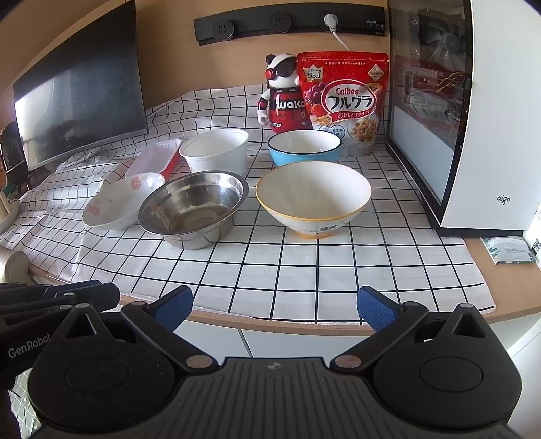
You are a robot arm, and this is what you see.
Question: Between the checked cloth at <270, 270> and the red cereal bag at <345, 101>, how far is it, in inches? Roughly is fine.
Answer: 17 in.

Question: Between the dark monitor at <77, 91> and the spot at <212, 342>, how far is it, in inches? Roughly is fine.
Answer: 32 in.

Question: Between the spot at <461, 316> and the spot at <406, 310>, how far is it, in inches? Roughly is fine.
Answer: 1 in.

Question: Between the spot at <475, 141> and the spot at <433, 186>, how far is it, in inches? Roughly is fine.
Answer: 5 in.

Question: Between the spot at <161, 365> and the spot at <365, 147>, how far is it, in inches? Roughly is fine.
Answer: 23 in.

